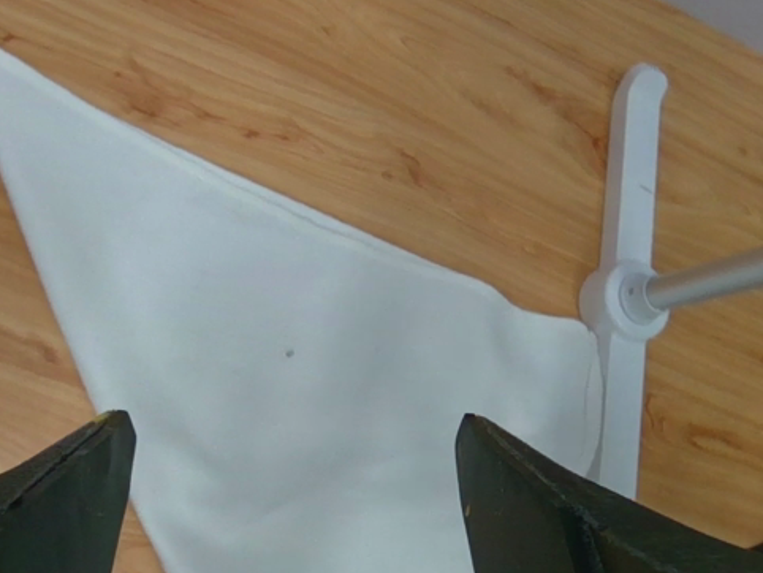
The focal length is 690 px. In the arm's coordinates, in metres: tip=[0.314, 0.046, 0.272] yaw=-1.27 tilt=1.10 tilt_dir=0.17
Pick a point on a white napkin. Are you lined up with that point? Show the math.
White napkin: pixel (295, 352)
Where the gripper would land if lowered vertically: (182, 461)
Gap right in the picture ≈ 0.066 m
Gap up in the picture ≈ 0.068 m
Picture right, in the arm's axes = (cos(yaw), sin(yaw)) = (cos(-1.27), sin(-1.27)) = (0.296, -0.955)
Picture up, in the arm's axes = (-sin(yaw), cos(yaw)) = (0.955, 0.296)
Move = gap right × picture right + gap up × picture up = 0.066 × (0.296, -0.955) + 0.068 × (0.955, 0.296) = (0.084, -0.043) m
New position = tip + move = (0.314, 0.046) + (0.084, -0.043) = (0.398, 0.003) m
Distance to move = √(0.084² + (-0.043)²) = 0.094 m
Lined up (within 0.02 m)? 0.094 ≥ 0.02, so no
